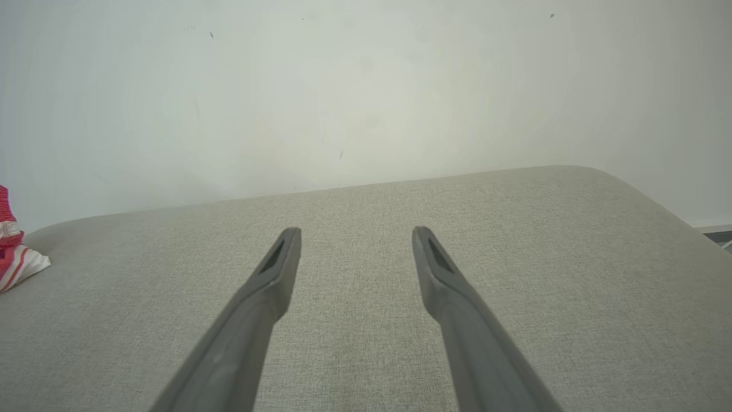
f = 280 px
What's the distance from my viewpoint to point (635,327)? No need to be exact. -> 0.20 m.
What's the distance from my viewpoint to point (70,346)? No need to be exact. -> 0.24 m.
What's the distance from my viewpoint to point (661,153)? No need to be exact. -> 0.53 m.
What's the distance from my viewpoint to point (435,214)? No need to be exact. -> 0.34 m.
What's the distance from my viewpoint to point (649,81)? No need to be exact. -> 0.47 m.
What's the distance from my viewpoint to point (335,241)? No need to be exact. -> 0.31 m.
